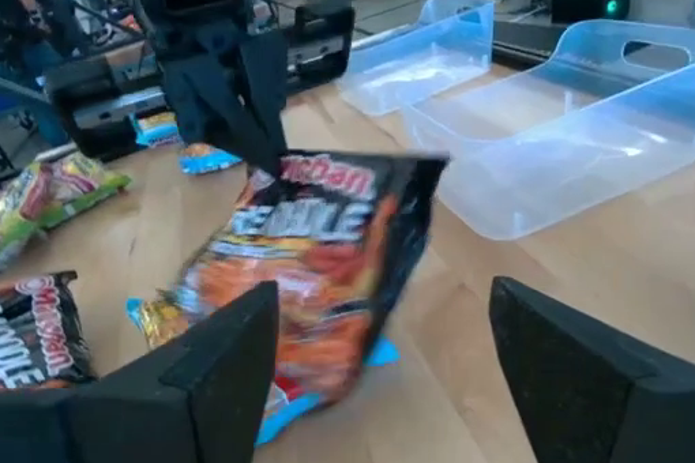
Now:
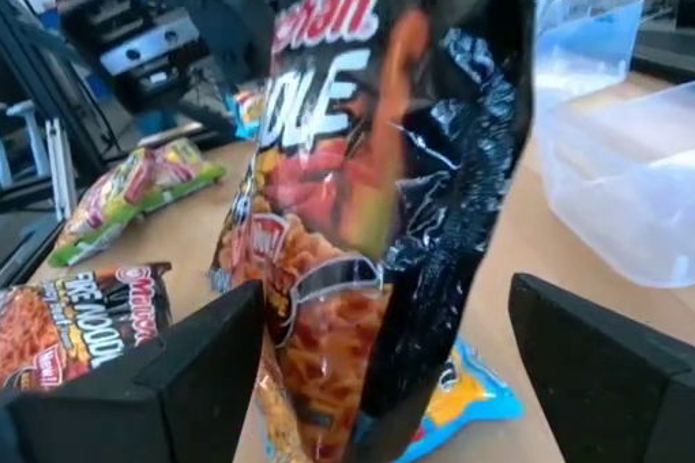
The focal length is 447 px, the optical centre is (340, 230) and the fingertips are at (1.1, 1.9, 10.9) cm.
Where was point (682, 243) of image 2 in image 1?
[519, 201]
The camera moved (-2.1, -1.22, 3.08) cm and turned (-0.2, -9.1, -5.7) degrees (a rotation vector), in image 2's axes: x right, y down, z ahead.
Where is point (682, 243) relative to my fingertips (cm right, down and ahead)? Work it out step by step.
In image 1: (519, 201)
Lens distortion: small
With the camera's turn undone = (519, 201) rotated by (0.2, 9.1, 5.7) degrees = (610, 220)
Shift in x = 610 - 682 = -72 px
Pixels from centre = 610 - 340 = 270 px
Depth = (focal length * move right - pixels from centre * move ahead) / shift = (447 * (-2.1) - 270 * 3.08) / (-72) = (-938.7 - 831.6) / (-72) = -1770.3 / (-72) = 24.6 cm
Right of the camera ≈ 19.1 cm
Down from the camera ≈ 0.7 cm
From the fingertips = (right, down, depth) - fingertips = (19.1, 0.7, 24.6) - (1.1, 1.9, 10.9) = (18.0, -1.2, 13.7) cm
Between the fingers? no
